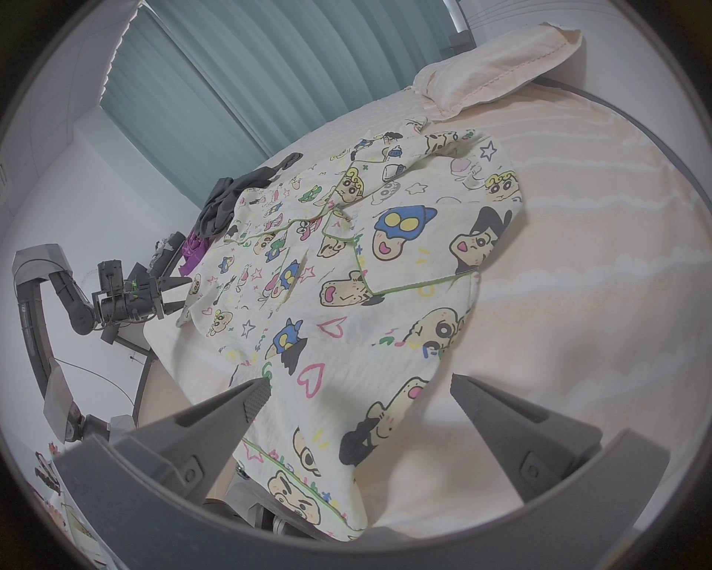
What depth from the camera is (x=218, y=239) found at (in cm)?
55.0

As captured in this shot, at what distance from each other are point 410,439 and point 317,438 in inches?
2.12

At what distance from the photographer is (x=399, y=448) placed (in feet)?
0.300

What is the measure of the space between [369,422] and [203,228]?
0.712m

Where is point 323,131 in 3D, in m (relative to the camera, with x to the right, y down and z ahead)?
(-0.155, -0.719, 0.743)

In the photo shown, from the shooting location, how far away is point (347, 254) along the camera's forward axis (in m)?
0.173

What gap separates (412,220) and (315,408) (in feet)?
0.459

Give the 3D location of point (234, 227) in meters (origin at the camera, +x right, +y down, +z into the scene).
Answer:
(-0.293, -0.137, 0.398)

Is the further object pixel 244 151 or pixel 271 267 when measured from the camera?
pixel 244 151

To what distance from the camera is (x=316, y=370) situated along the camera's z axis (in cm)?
11.8

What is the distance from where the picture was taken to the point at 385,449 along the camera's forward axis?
94mm

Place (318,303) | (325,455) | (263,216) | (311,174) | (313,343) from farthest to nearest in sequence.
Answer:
(263,216) > (311,174) > (318,303) > (313,343) > (325,455)

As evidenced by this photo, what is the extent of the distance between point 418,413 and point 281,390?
4.12 inches

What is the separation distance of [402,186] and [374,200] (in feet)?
0.121

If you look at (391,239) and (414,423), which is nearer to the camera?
(414,423)

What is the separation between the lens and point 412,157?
0.198 m

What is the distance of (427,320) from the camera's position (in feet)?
0.359

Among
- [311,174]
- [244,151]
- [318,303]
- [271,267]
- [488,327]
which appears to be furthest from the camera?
[244,151]

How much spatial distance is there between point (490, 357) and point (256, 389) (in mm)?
127

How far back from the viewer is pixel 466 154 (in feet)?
0.592

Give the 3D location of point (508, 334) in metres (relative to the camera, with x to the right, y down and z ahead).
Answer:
(0.091, 0.029, 0.094)

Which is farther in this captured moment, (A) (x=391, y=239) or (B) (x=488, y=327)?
(A) (x=391, y=239)

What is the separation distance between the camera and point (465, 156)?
0.181m
